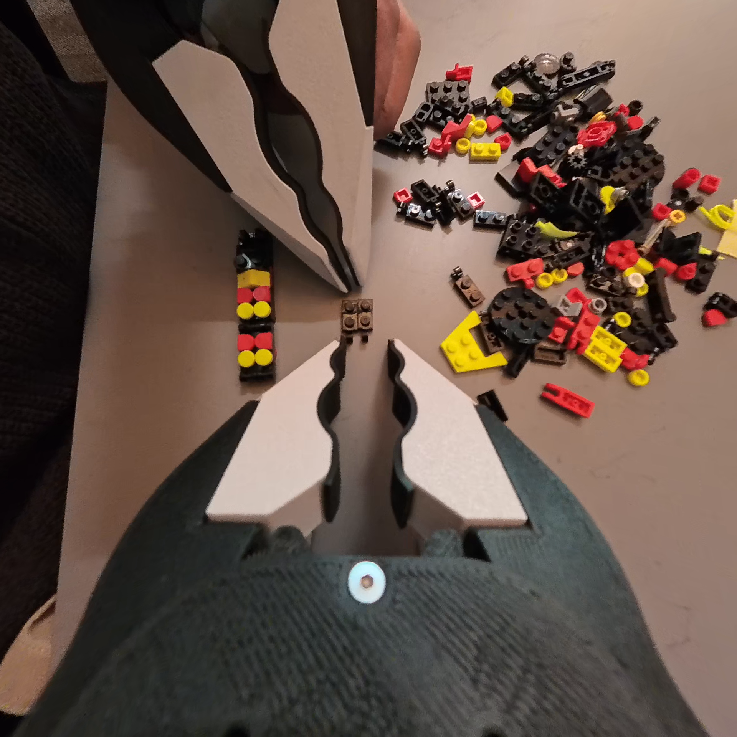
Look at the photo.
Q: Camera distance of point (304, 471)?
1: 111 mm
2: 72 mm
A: 2: 72 mm
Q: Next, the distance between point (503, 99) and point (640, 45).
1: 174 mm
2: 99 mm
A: 2: 99 mm
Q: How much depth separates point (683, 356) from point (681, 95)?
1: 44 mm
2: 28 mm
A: 2: 28 mm
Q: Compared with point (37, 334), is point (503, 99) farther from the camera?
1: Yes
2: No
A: 1: Yes
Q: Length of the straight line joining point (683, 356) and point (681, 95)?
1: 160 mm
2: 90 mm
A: 1: 160 mm
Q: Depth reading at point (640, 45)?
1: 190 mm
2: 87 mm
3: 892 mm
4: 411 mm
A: 1: 190 mm
